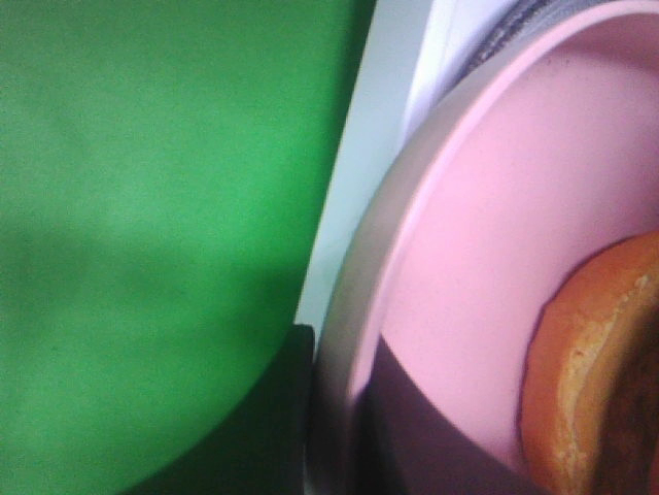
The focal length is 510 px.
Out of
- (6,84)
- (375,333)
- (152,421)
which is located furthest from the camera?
(152,421)

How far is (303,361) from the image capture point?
97 millimetres

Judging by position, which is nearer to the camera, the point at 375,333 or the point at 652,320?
the point at 375,333

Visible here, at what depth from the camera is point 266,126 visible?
15.7cm

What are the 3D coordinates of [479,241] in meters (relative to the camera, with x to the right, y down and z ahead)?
(0.041, 0.004, 0.141)

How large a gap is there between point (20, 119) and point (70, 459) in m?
0.09

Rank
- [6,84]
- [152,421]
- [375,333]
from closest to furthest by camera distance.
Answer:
1. [375,333]
2. [6,84]
3. [152,421]

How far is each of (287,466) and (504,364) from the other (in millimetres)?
108

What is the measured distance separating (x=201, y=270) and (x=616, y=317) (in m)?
0.12

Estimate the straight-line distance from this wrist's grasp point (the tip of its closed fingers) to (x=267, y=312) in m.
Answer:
0.05

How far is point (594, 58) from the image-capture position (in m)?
0.14

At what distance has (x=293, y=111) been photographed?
0.16m

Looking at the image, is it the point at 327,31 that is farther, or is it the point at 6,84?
the point at 327,31

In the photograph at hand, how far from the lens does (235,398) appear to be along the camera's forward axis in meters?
0.17

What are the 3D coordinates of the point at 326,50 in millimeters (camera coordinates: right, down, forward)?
(-1, -56, 163)

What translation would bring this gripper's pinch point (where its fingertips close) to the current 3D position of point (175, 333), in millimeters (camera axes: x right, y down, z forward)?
(-46, 0, 34)

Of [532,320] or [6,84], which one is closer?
[6,84]

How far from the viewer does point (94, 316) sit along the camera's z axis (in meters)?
0.14

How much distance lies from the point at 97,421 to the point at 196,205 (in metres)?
0.07

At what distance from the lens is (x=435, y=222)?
12.9 cm

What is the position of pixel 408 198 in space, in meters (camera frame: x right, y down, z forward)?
(0.014, -0.005, 0.090)

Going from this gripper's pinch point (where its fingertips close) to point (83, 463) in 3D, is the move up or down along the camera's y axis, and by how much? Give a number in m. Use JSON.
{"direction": "down", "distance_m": 0.034}

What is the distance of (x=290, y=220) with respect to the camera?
0.17m

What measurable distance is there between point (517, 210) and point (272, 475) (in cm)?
10.7

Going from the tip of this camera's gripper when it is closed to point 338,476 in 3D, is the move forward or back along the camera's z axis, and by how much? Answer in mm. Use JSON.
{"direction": "back", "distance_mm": 32}

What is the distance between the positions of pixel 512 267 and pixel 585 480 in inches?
2.53

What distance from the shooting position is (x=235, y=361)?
6.55 inches
